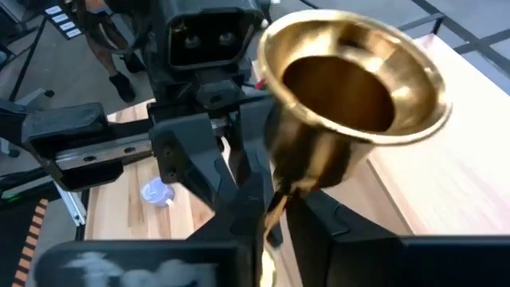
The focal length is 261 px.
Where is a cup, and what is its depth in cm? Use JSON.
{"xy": [350, 80], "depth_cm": 9.3}
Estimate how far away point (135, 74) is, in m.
2.130
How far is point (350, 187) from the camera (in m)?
0.457
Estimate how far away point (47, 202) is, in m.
1.654
